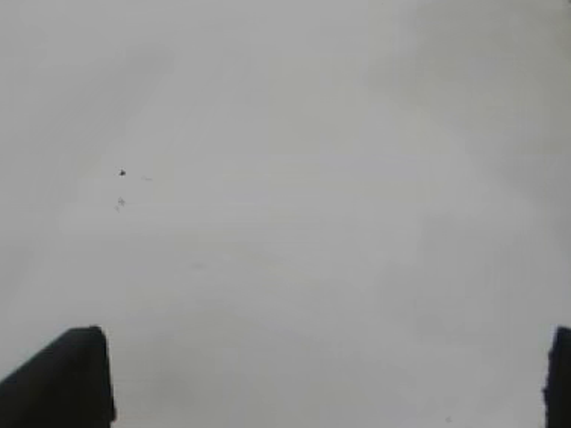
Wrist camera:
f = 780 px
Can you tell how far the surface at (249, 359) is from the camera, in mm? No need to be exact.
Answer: 380 mm from the camera.
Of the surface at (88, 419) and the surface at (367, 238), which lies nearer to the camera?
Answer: The surface at (88, 419), by the look of it.
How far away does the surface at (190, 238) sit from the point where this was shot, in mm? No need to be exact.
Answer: Approximately 421 mm.
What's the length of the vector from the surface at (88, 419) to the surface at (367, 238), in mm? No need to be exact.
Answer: They're about 310 mm apart.
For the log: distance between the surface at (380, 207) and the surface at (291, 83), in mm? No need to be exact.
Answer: Somewhere around 107 mm.
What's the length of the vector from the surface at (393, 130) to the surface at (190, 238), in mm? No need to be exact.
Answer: Best guess: 133 mm.
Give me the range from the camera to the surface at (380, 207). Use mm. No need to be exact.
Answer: About 422 mm.
